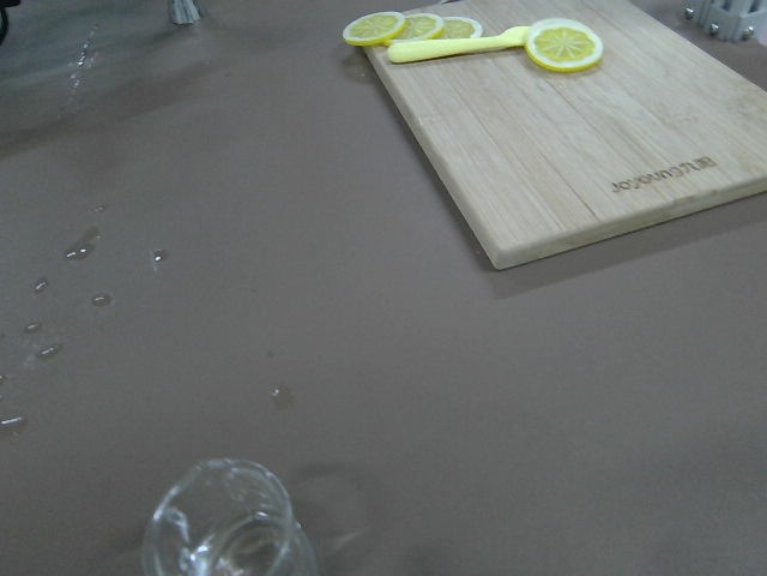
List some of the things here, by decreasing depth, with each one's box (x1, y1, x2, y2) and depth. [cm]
yellow lemon slice: [342, 12, 406, 46], 49.7 cm
yellow lemon slice: [439, 17, 483, 38], 48.8 cm
yellow lemon slice: [388, 13, 443, 43], 48.8 cm
yellow lemon slice: [525, 18, 604, 72], 44.0 cm
wooden cutting board: [366, 0, 767, 269], 36.3 cm
clear glass cup: [143, 460, 318, 576], 24.8 cm

